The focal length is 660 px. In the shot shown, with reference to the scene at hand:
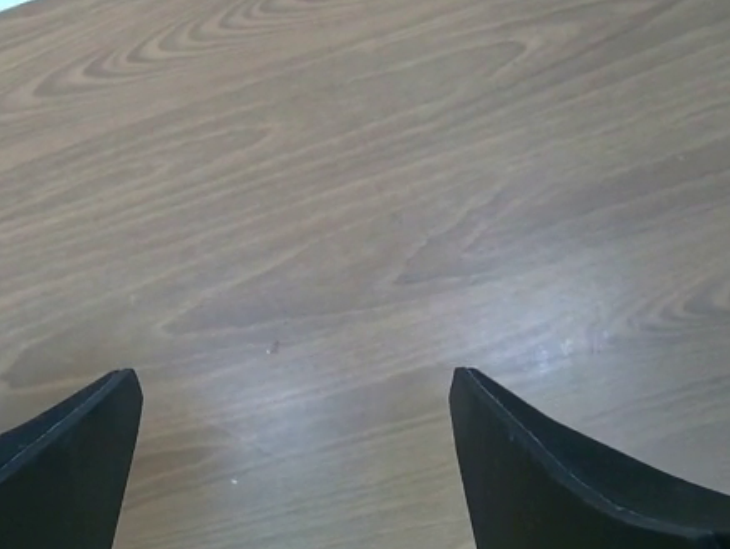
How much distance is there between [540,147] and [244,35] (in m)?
0.185

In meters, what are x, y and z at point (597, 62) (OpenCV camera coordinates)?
(0.125, -0.114, 0.365)

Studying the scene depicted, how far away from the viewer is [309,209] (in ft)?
1.211

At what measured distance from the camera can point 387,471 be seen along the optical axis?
34.0 cm

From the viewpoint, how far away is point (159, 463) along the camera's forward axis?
0.354 meters

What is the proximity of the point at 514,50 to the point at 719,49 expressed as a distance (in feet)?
0.343

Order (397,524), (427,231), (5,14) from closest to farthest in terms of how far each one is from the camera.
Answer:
(397,524) → (427,231) → (5,14)

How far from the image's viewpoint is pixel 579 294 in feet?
1.133

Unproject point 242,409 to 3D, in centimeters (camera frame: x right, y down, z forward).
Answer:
(-6.8, 7.4, 35.4)

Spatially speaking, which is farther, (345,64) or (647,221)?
(345,64)

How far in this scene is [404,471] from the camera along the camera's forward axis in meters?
0.339

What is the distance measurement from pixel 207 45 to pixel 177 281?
0.144m

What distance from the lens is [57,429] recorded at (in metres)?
0.103

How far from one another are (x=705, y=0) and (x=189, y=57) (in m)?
0.289

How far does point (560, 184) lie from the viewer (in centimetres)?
35.6

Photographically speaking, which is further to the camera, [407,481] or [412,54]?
[412,54]

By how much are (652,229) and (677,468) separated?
0.392 ft

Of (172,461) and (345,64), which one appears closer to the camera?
(172,461)

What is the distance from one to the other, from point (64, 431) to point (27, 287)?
319 millimetres

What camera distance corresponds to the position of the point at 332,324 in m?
0.357

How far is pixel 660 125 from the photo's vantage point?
1.166 feet

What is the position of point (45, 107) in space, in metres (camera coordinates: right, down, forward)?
(-0.200, -0.105, 0.400)

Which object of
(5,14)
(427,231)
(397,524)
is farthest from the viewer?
(5,14)
